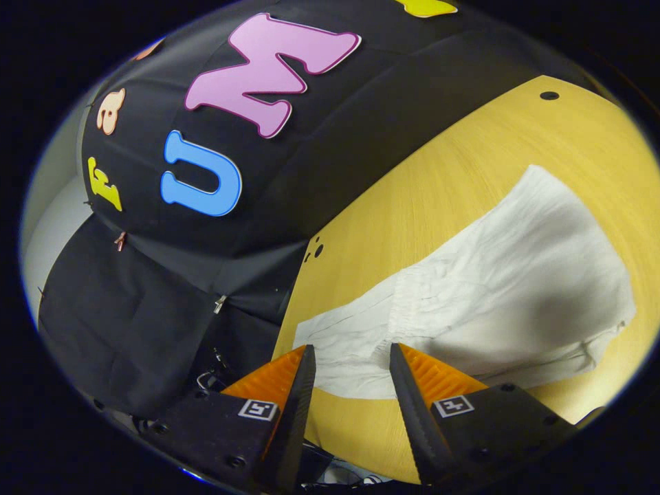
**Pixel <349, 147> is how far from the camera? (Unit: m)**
About 0.537 m.

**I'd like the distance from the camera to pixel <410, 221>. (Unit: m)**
About 0.426 m.

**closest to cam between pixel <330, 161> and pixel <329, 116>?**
Pixel <329, 116>.

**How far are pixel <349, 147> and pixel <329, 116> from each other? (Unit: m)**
About 0.115 m.

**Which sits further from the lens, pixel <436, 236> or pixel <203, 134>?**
Pixel <203, 134>.

